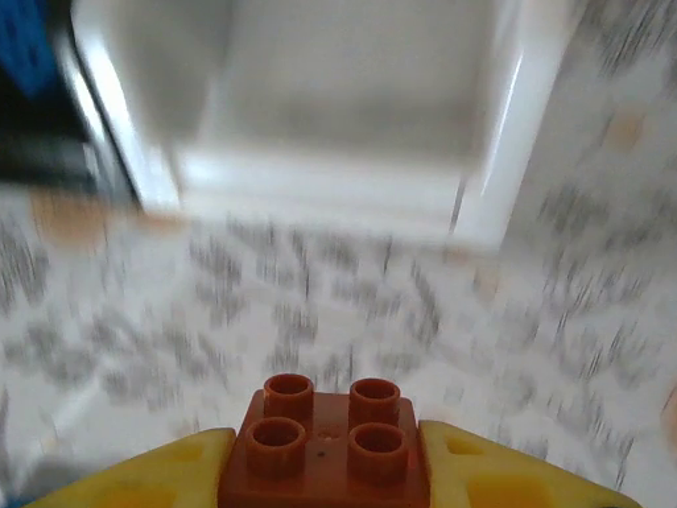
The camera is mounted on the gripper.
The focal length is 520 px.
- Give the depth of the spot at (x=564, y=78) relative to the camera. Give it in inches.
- 7.5 in
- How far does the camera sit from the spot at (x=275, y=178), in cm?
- 19.9 cm
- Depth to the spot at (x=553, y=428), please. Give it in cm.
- 18.4 cm
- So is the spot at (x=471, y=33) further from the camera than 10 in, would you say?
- no
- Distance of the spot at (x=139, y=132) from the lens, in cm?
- 15.7 cm
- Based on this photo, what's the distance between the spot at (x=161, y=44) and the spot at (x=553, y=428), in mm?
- 185 mm
